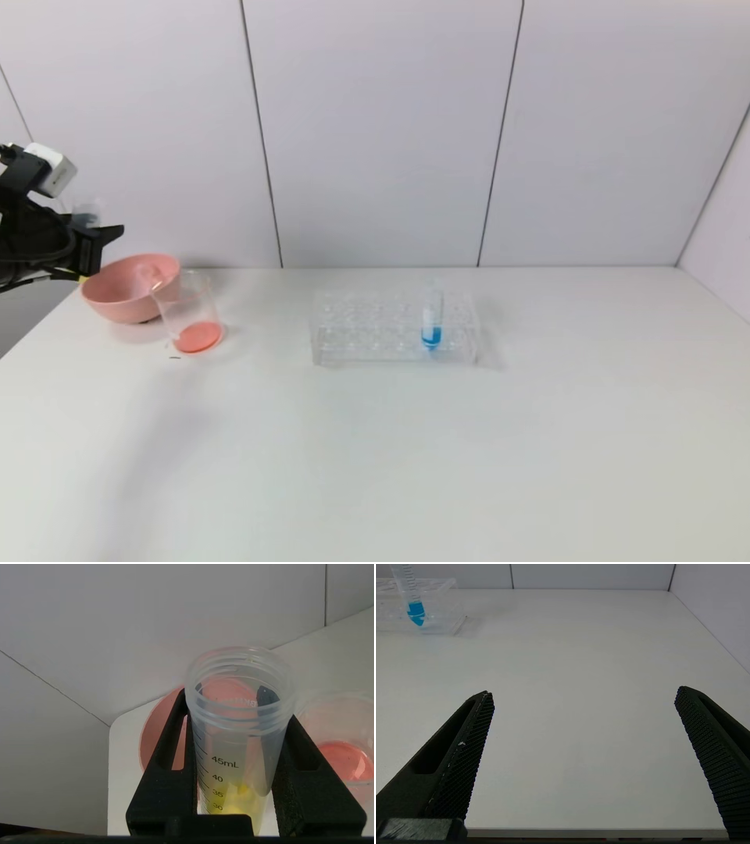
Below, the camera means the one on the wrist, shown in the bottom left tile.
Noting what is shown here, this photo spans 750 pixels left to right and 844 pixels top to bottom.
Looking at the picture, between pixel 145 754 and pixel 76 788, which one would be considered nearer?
pixel 145 754

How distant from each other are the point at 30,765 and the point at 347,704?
555mm

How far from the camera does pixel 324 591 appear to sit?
0.319 m

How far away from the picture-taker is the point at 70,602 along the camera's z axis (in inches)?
11.17

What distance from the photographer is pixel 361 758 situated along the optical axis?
0.260 meters

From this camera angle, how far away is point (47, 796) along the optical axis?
0.615 metres

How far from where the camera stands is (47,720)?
0.419 metres

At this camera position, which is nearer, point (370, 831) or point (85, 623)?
point (370, 831)

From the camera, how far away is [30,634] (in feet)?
0.999

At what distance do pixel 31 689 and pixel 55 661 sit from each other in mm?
64

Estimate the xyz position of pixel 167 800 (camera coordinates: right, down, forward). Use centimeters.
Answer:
(-0.5, 2.6, 6.8)

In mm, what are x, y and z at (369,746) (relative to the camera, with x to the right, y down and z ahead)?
(204, 47, 263)

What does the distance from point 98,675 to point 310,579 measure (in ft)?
1.023

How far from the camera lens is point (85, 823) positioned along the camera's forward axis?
79.7cm

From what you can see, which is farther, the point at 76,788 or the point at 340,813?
the point at 76,788

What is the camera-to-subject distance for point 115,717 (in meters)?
0.451

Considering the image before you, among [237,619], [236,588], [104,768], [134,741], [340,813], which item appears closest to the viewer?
[340,813]

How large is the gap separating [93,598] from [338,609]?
32.9 cm

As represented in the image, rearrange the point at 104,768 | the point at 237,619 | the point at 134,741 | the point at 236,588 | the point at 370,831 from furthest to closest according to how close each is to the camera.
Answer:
the point at 104,768, the point at 134,741, the point at 237,619, the point at 236,588, the point at 370,831

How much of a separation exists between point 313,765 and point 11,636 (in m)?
0.344

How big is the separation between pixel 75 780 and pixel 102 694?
11.29 inches

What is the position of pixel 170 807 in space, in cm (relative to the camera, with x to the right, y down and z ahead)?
(-0.4, 2.7, 6.6)

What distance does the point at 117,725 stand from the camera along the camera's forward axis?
444 mm
